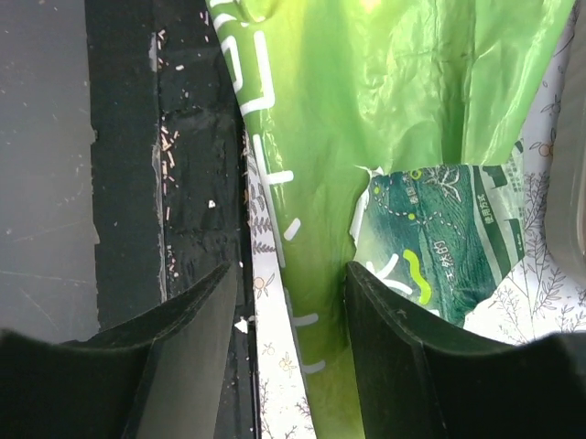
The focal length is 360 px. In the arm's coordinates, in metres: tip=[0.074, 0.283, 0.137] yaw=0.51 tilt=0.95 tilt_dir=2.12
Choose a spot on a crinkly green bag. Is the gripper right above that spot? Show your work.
Crinkly green bag: at (349, 84)
Where the gripper would land: (289, 269)
Offset right in the image ≈ 0.021 m
Offset up in the image ≈ 0.063 m
Image right, in the arm's axes = (cos(yaw), sin(yaw)) = (cos(0.51), sin(0.51)) = (0.873, 0.488)
Image up, in the arm's axes = (-sin(yaw), cos(yaw)) = (-0.488, 0.873)
Move = offset right · image right + offset up · image up = 0.021 · (0.873, 0.488) + 0.063 · (-0.488, 0.873) = (-0.012, 0.065) m
New position = tip + move = (0.074, 0.283) + (-0.012, 0.065) = (0.062, 0.348) m
Length of the move = √((-0.012)² + 0.065²) = 0.066 m
Lined up (within 0.02 m)? 0.066 ≥ 0.02, so no
